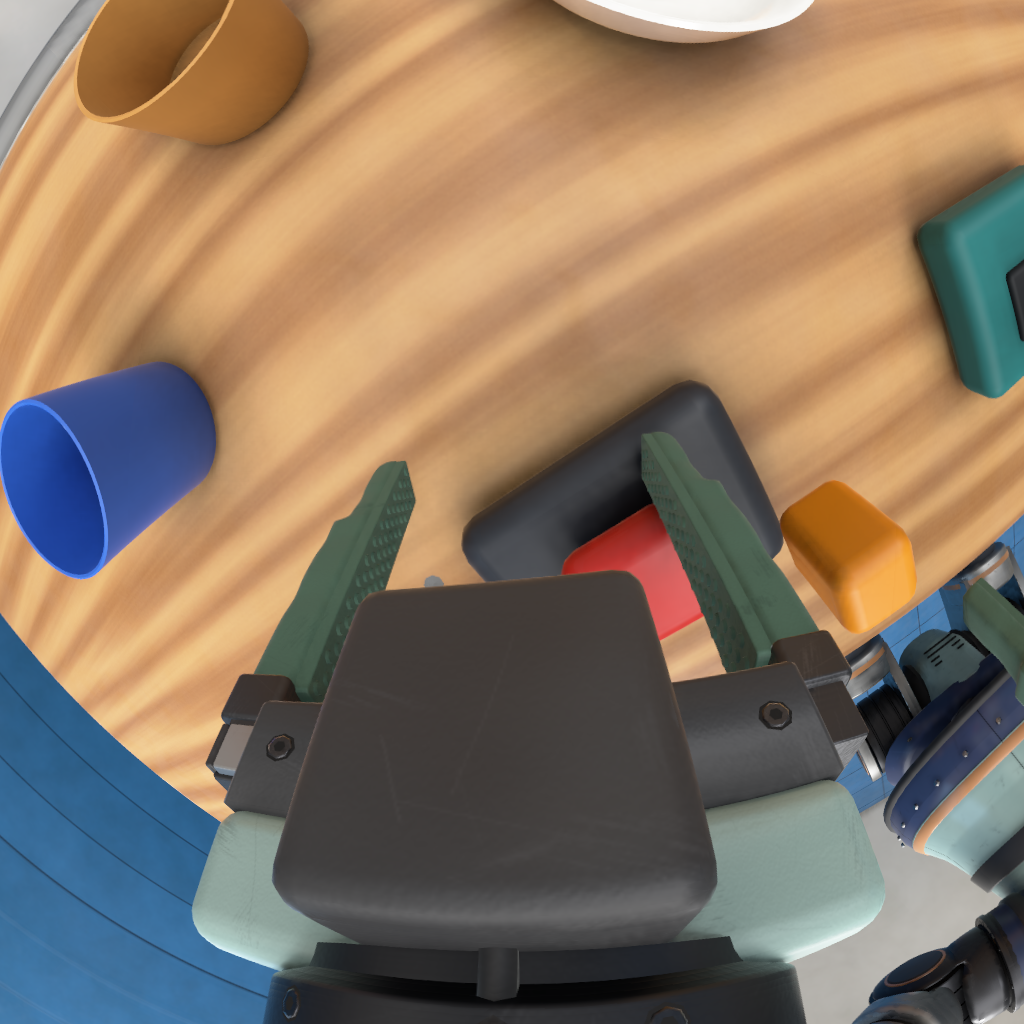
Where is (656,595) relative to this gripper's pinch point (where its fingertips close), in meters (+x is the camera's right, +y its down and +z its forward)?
(0.045, 0.044, -0.008)

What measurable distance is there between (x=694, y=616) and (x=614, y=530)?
4.4 centimetres

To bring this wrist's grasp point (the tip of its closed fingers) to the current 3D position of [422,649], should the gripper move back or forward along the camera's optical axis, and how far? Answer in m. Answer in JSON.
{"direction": "back", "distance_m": 0.124}

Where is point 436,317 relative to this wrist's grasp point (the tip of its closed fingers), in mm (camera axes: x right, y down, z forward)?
(-34, -60, 9)

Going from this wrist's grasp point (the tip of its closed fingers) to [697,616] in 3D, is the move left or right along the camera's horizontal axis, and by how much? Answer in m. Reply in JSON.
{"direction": "right", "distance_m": 0.062}

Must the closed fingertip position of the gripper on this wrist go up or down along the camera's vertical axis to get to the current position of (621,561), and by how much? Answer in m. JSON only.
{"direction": "down", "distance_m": 0.031}

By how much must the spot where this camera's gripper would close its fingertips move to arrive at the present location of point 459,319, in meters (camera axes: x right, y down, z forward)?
(-0.025, -0.059, 0.009)

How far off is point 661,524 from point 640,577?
0.019m

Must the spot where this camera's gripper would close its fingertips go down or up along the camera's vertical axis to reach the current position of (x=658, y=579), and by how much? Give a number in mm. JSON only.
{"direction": "down", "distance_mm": 38}

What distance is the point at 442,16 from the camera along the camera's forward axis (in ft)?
0.394

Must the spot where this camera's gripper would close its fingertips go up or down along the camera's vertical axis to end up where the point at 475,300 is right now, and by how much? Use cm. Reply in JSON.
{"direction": "up", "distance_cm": 6.5}

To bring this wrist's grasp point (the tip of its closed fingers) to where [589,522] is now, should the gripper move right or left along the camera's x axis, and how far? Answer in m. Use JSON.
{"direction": "right", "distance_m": 0.024}

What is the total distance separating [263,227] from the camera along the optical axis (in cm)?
16.0

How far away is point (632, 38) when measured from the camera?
122mm

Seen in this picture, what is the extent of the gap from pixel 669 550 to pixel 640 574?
1.3 centimetres

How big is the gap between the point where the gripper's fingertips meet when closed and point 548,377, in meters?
0.042

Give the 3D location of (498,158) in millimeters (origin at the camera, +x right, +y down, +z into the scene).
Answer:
(-5, -132, 149)

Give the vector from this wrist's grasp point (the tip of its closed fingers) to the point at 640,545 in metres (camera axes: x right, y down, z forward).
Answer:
(0.037, 0.026, -0.015)

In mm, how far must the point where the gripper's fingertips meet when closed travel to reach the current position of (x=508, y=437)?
33

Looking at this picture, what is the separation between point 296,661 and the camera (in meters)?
0.086
